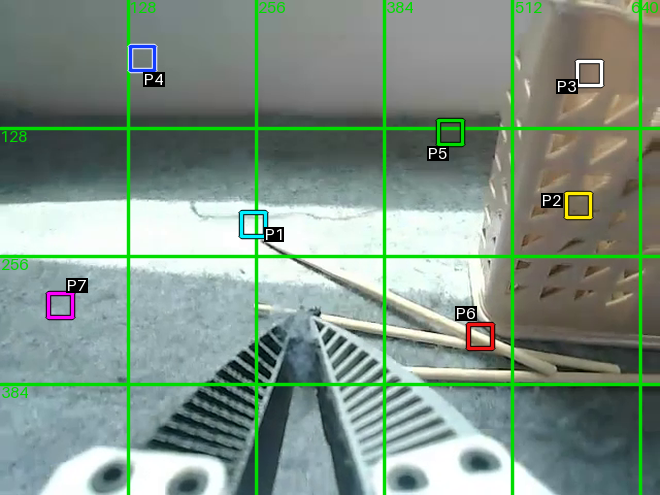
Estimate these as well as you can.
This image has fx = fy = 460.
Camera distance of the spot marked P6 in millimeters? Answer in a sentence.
Seen from the camera, the spot marked P6 lies at a depth of 236 millimetres.
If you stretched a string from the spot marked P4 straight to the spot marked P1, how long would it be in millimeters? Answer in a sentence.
The direct distance between the spot marked P4 and the spot marked P1 works out to 221 millimetres.
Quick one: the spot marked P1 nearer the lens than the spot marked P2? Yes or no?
No.
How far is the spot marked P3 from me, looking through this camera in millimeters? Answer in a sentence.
The camera sees the spot marked P3 at a depth of 154 millimetres.
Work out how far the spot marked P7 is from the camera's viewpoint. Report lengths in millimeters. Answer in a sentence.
From where the picture was taken, the spot marked P7 is about 282 millimetres away.
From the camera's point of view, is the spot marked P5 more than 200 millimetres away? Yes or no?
Yes.
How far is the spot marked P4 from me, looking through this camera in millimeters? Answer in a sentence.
From the lens, the spot marked P4 is about 433 millimetres away.
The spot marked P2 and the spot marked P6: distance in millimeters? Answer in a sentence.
The estimated distance from the spot marked P6 to the spot marked P2 is 82 millimetres.
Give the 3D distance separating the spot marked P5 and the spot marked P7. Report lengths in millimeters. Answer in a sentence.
The vector from the spot marked P5 to the spot marked P7 has a length of 335 millimetres.
